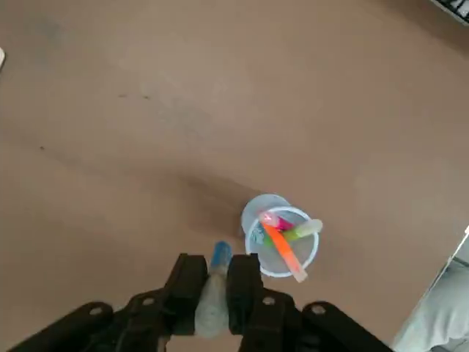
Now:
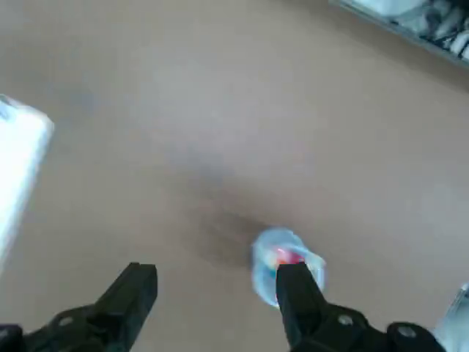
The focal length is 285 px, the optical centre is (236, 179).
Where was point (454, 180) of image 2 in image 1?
[451, 151]
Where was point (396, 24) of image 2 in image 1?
out of view
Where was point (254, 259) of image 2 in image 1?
[242, 226]
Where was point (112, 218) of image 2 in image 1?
[82, 175]
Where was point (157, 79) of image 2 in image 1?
[140, 14]
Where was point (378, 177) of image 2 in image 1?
[377, 144]
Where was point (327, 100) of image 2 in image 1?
[330, 56]
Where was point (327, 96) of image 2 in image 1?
[331, 51]
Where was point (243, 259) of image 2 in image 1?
[230, 227]
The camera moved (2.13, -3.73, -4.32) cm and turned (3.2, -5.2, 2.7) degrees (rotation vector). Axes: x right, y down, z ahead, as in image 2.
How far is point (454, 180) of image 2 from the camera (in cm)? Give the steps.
In image 1: (451, 151)
Lens distortion: small
Without the rotation = (451, 151) rotated by (-3.2, 5.2, -2.7) degrees = (492, 154)
Shift in x = 492 − 454 = 38 px
Pixels from centre = 492 − 236 = 256 px
Depth = (focal length × move right − pixels from centre × move ahead) / shift = (285 × 2.13 − 256 × (-4.32)) / 38 = (607.05 − (-1105.92)) / 38 = 1712.97 / 38 = 45.1 cm
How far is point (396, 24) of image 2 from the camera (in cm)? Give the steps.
In image 1: out of view, so can't triangulate
Depth by eye ≈ 43.2 cm
